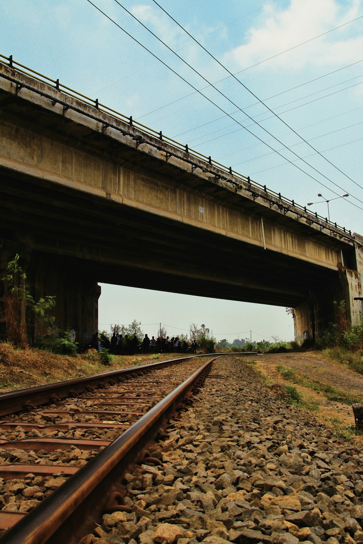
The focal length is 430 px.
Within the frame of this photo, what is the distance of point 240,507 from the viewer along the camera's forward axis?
2414 millimetres

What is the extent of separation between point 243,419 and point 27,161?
36.7 ft

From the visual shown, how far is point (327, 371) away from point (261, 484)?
15.5 meters

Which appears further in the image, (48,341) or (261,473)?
(48,341)

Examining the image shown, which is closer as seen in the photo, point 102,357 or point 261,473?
point 261,473

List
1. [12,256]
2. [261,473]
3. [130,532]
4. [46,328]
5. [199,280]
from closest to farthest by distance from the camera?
[130,532] → [261,473] → [12,256] → [46,328] → [199,280]

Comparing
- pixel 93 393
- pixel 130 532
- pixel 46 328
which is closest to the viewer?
pixel 130 532

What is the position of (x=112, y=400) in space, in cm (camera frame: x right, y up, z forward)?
(-102, -188, 639)

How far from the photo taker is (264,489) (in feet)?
9.03

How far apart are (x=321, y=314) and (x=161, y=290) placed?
42.8 feet

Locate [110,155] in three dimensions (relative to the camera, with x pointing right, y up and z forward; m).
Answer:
(-2.58, 4.28, 15.76)

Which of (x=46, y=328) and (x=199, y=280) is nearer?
(x=46, y=328)

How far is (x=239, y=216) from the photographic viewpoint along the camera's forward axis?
72.4ft

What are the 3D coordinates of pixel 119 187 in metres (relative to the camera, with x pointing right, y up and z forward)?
(-2.30, 3.15, 16.02)

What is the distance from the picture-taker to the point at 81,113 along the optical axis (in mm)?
13921

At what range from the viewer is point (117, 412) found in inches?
196

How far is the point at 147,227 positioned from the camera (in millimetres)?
18601

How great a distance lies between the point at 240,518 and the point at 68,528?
917mm

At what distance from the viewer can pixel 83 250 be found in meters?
20.6

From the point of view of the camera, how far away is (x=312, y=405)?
26.7ft

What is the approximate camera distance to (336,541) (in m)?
2.06

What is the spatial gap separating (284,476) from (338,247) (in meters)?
30.1

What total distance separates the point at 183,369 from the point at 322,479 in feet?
34.3
